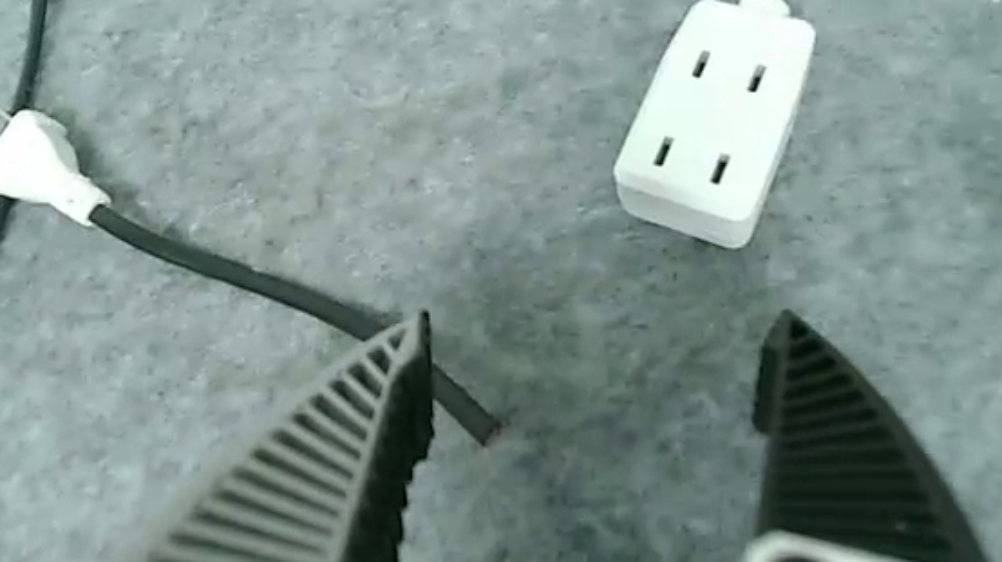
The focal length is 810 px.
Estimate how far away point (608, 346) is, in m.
0.16
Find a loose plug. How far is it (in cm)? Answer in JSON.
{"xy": [33, 161], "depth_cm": 19.2}
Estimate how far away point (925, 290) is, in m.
0.15
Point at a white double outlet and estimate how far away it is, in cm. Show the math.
Pixel: (717, 121)
Edges: (650, 85), (787, 138)
Span in the image = √((787 − 650)² + (138 − 85)²) = 147 px
Actual span ≈ 2.7 cm
Distance from the camera = focal length × actual span / span in the image = 810 × 2.7 / 147 = 14.9 cm
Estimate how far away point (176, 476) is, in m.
0.17
